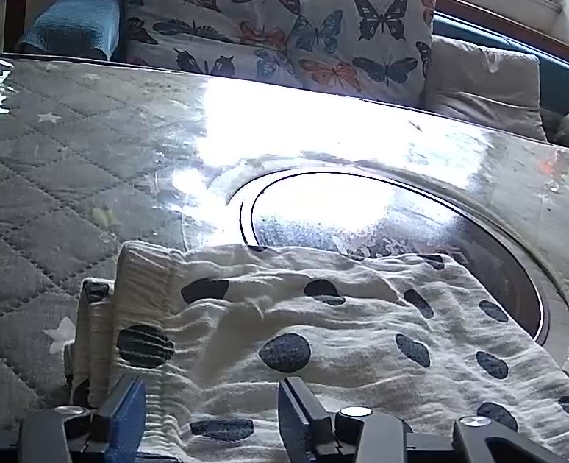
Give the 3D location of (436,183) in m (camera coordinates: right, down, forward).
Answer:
(0.147, -0.046, 0.512)

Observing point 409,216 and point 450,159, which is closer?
point 409,216

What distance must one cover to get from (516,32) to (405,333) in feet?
9.19

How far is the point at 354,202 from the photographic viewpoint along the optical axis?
43.2 cm

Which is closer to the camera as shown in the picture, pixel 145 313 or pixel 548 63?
pixel 145 313

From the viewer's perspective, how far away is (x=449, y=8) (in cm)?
242.6

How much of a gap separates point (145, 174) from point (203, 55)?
54.81 inches

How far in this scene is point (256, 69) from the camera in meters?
1.73

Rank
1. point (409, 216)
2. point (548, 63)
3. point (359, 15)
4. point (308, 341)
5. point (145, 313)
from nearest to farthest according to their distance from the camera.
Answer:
point (145, 313) < point (308, 341) < point (409, 216) < point (359, 15) < point (548, 63)

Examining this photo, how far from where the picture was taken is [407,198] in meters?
0.47

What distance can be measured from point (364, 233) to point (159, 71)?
0.35m

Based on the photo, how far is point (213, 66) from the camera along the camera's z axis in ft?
5.45

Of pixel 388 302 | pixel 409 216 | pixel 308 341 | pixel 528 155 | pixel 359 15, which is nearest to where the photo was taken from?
pixel 308 341

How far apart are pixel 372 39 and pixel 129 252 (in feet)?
6.26

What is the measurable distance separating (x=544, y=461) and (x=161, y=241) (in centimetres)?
26.6

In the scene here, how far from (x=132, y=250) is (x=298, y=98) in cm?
48.2

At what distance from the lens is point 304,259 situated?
0.27 m

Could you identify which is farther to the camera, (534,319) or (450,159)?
(450,159)

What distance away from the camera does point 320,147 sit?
0.51 meters

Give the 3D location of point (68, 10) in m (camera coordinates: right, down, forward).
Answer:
(-0.572, -0.615, 1.330)

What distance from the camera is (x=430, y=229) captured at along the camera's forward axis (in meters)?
0.43

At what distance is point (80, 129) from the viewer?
420 millimetres

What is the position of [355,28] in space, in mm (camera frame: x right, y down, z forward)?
(272, -736, 1890)
